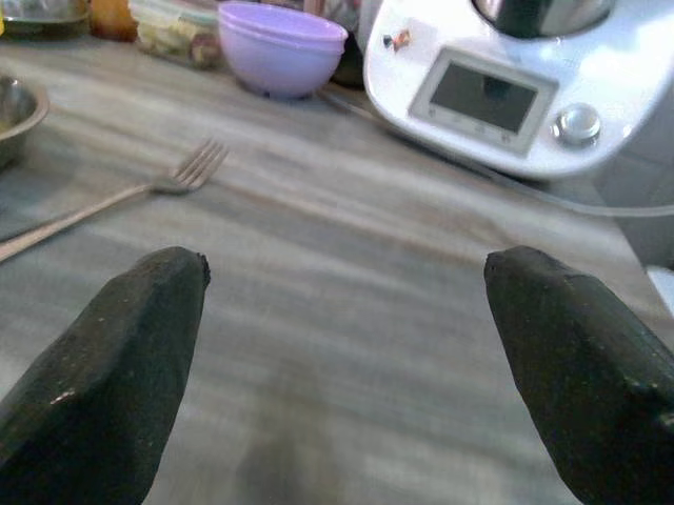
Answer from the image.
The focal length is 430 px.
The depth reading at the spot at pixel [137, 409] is 6.4 centimeters.
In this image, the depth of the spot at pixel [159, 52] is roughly 45.1 centimeters.
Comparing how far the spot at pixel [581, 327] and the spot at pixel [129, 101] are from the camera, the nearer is the spot at pixel [581, 327].
